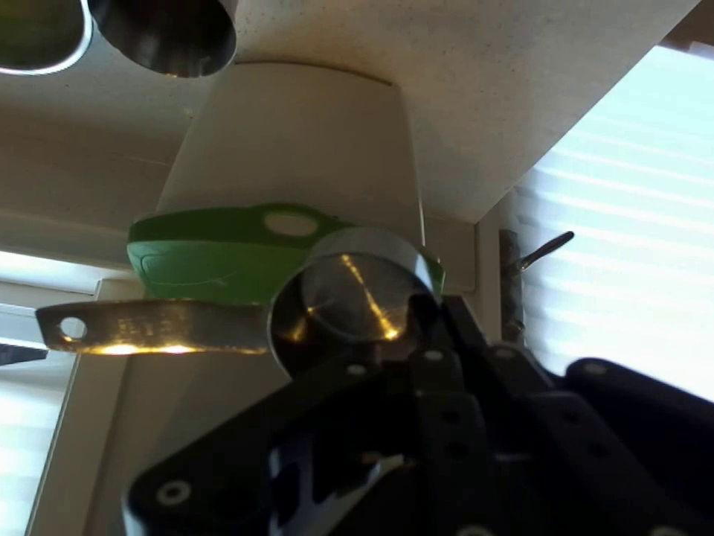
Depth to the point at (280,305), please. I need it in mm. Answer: 171 mm
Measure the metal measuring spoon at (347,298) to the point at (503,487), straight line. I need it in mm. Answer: 97 mm
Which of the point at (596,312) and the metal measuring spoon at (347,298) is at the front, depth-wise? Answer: the metal measuring spoon at (347,298)
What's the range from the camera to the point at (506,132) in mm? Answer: 613 mm
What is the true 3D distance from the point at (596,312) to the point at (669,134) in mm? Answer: 343 mm
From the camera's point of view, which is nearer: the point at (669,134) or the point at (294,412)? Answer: the point at (294,412)
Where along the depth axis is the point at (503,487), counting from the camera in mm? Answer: 81 mm
